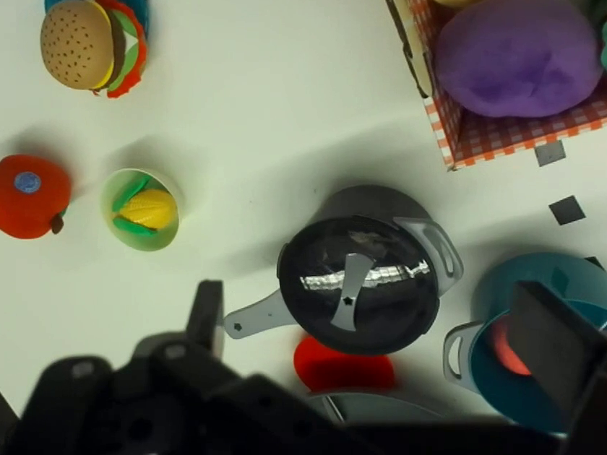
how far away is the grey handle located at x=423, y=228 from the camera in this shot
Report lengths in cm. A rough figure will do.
35 cm
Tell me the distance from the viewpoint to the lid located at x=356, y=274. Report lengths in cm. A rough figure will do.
36 cm
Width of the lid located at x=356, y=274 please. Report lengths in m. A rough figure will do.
0.11 m
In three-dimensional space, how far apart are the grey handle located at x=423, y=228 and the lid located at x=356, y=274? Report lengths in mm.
54 mm
